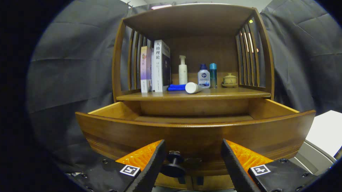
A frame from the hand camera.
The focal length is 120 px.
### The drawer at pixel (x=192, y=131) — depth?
Approximately 5.6 in

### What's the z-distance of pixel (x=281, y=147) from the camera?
Approximately 4.4 in

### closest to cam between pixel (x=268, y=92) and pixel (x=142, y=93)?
Pixel (x=268, y=92)

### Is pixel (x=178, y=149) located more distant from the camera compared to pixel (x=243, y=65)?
No

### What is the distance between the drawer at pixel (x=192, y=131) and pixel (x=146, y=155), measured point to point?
Approximately 2.7 in

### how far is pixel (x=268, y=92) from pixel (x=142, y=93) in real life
Approximately 18.9 in

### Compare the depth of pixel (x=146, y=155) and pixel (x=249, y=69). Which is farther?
Pixel (x=249, y=69)

